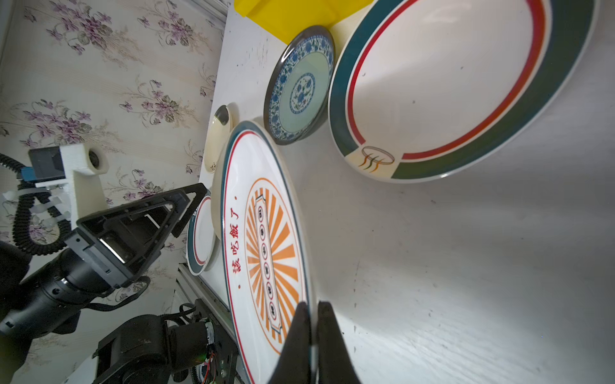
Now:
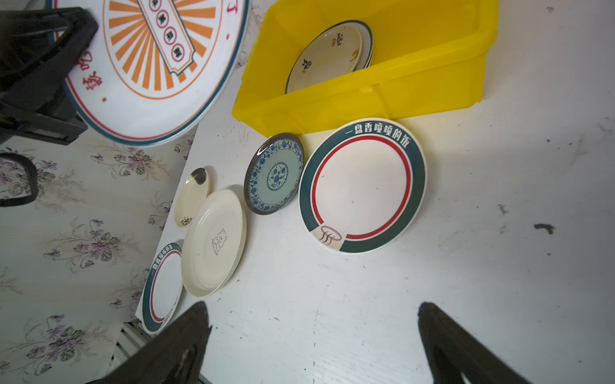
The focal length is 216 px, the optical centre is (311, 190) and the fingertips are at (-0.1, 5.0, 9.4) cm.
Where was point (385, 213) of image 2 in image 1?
[480, 107]
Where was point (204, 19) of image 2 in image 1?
out of view
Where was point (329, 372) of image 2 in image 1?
[376, 343]
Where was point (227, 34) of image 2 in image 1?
out of view
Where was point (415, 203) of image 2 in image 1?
[555, 74]
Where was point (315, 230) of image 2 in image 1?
[353, 154]
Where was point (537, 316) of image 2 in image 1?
out of view
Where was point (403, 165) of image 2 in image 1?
[528, 9]
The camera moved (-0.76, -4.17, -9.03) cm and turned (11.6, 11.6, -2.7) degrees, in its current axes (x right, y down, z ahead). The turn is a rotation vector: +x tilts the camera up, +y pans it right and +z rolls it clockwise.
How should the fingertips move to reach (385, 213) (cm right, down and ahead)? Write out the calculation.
Match in image 1: (480, 107)
Lens distortion: small, but non-square pixels can throw off triangulation
Depth by eye: about 26.3 cm
Right of the camera: about 9.0 cm
Down from the camera: about 2.6 cm
From the fingertips = (right, down, depth) - fingertips = (9.0, 2.6, 26.3) - (-0.1, 5.0, 9.4) = (9.1, -2.4, 16.9) cm
Between the fingers? no
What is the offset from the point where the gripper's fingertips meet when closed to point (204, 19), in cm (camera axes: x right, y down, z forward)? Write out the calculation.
Match in image 1: out of view, so can't triangulate
Depth by eye: about 13.7 cm
Right of the camera: about -6.8 cm
Down from the camera: about -10.2 cm
From the fingertips = (right, down, depth) - fingertips = (-6.8, -10.2, 13.7) - (-0.1, 5.0, 9.4) = (-6.7, -15.2, 4.3) cm
Between the fingers? no
